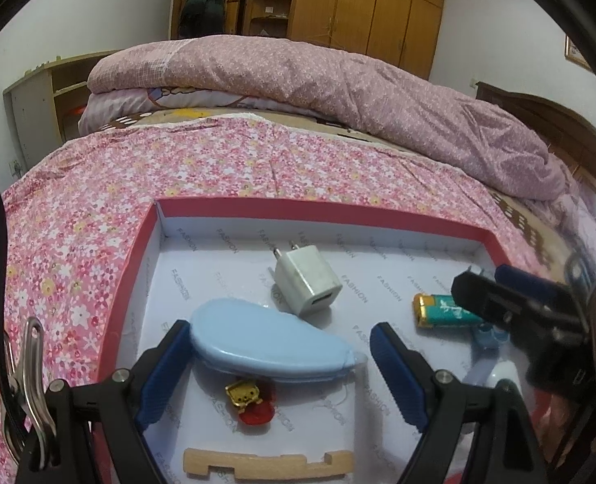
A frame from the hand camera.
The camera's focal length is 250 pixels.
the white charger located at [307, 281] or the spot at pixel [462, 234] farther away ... spot at pixel [462, 234]
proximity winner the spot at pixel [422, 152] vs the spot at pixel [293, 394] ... spot at pixel [293, 394]
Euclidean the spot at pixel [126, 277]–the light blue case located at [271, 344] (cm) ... 8
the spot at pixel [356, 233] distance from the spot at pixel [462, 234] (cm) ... 10
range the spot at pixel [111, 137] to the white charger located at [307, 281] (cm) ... 40
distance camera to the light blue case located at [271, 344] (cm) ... 10
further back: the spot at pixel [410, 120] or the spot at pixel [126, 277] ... spot at pixel [410, 120]
